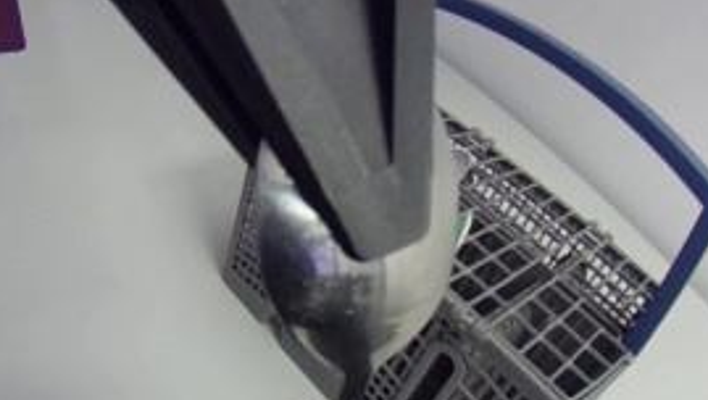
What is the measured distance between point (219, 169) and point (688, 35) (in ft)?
1.694

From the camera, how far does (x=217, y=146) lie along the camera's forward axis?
1.660ft

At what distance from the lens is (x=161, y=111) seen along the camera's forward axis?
52.3 cm

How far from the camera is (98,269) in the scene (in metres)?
0.355

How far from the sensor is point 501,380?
246mm

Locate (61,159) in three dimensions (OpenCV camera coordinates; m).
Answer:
(-0.226, -0.036, 0.428)

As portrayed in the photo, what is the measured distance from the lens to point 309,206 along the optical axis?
0.070 metres

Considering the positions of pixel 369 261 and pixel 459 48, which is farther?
pixel 459 48

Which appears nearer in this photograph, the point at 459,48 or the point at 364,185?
the point at 364,185

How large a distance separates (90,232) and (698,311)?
0.582 meters

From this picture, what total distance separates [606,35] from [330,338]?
0.702 meters

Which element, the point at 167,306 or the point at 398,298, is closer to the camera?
the point at 398,298

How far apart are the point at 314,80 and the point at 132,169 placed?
1.368 ft

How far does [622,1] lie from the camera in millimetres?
636

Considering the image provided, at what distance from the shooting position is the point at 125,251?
1.229ft

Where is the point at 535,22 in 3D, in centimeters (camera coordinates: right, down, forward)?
(23.7, -23.8, 74.2)

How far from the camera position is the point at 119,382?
0.295m

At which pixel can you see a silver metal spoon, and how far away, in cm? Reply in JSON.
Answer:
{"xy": [364, 298], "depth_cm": 7.0}
